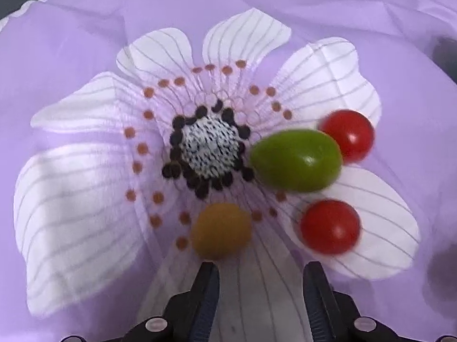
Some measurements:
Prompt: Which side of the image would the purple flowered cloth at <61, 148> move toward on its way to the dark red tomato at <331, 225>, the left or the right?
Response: Right.

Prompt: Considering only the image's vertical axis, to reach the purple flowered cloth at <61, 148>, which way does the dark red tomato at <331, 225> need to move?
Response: Up.

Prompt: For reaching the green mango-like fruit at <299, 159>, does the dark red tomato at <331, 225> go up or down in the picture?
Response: Up.

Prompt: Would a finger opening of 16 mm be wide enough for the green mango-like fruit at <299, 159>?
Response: Nope.

